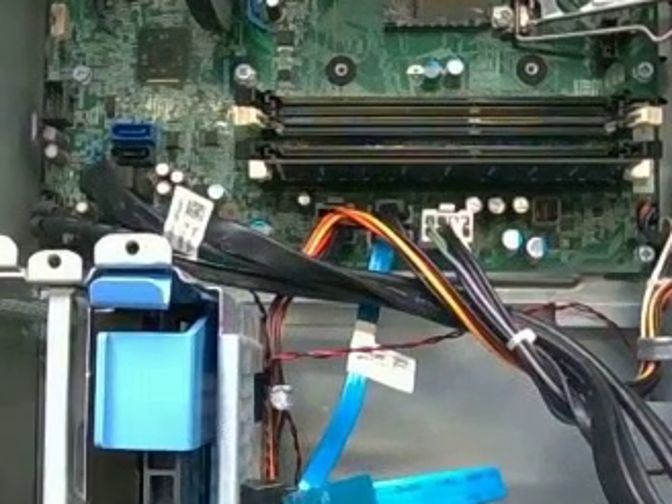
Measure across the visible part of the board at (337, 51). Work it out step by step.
Actual size ≈ 24.3 cm
Endpoints: (50, 40), (660, 65)
Apparent size = √((660 − 50)² + (65 − 40)²) = 611 px
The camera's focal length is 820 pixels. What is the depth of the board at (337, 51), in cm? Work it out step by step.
Distance = focal length × actual size ÷ apparent size = 820 × 24.3 ÷ 611 = 32.6 cm
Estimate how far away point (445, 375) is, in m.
0.335
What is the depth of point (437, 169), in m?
0.295
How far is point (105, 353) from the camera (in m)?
0.180
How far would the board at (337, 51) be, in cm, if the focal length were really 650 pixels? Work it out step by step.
Distance = focal length × actual size ÷ apparent size = 650 × 24.3 ÷ 611 = 25.9 cm
